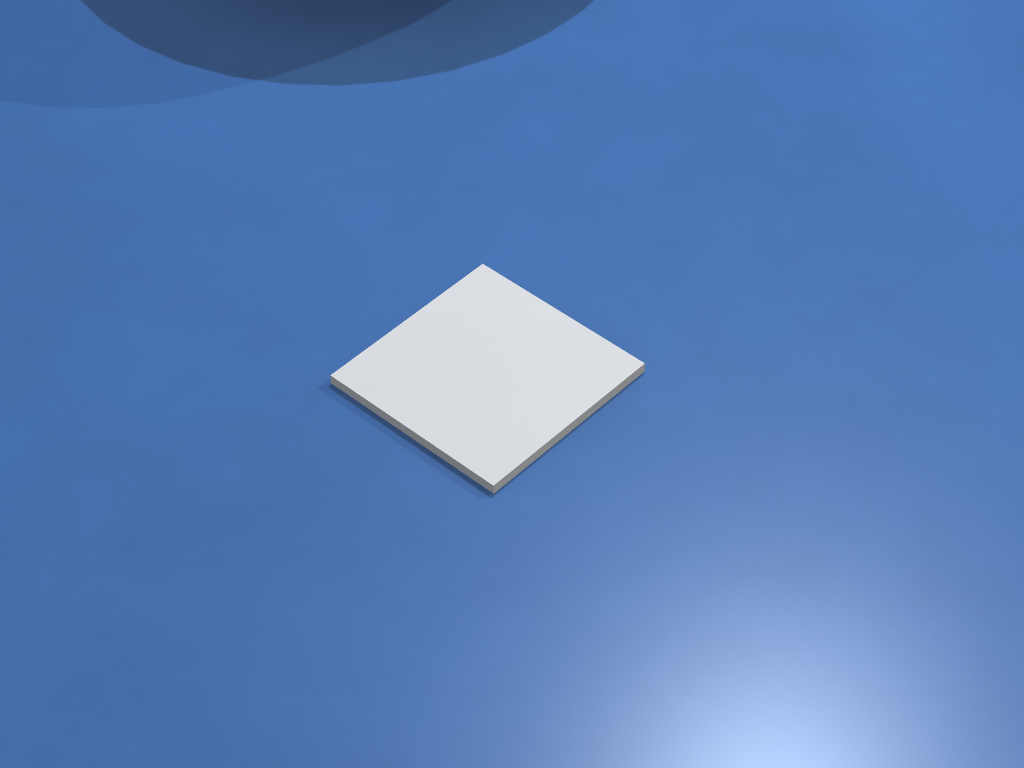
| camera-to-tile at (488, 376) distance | 61.9 centimeters |
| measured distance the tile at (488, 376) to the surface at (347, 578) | 7.7 centimeters |
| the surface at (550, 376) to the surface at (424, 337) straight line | 3.8 centimeters |
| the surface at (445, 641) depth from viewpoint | 55.9 centimeters |
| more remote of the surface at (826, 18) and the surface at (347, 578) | The surface at (826, 18) |
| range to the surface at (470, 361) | 62.3 centimeters |
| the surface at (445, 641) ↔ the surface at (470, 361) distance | 9.4 centimeters |
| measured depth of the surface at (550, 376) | 61.9 centimeters |
